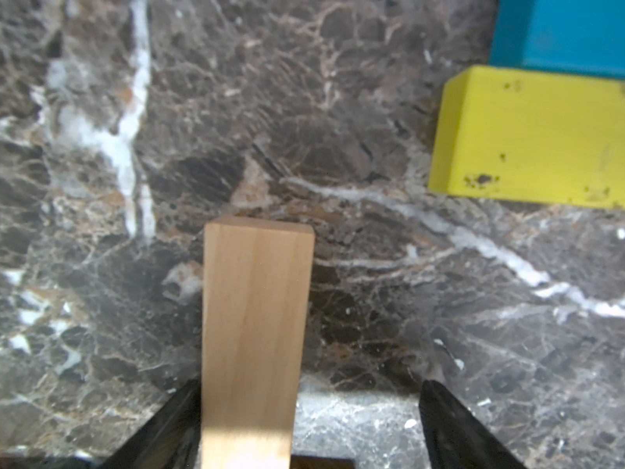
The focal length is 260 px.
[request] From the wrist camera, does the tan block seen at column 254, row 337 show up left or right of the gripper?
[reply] Left
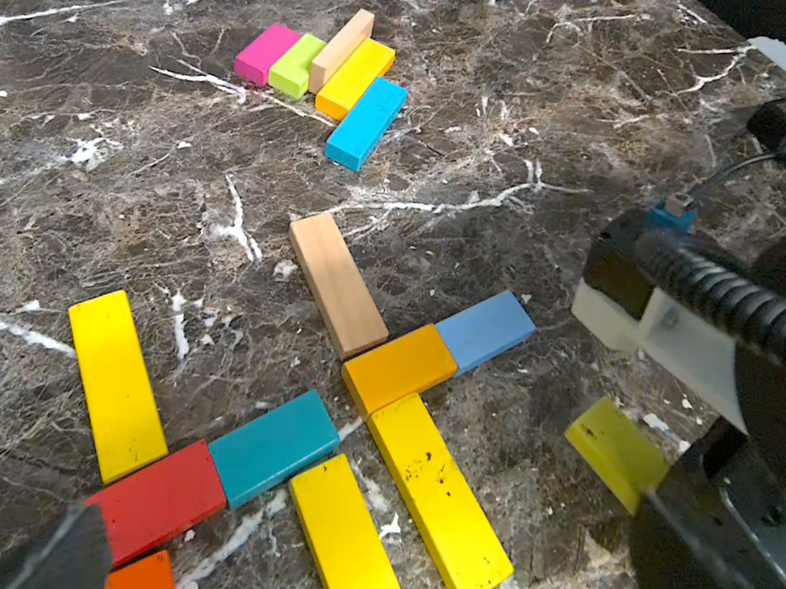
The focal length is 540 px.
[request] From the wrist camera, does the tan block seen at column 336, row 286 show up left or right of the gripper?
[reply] Left
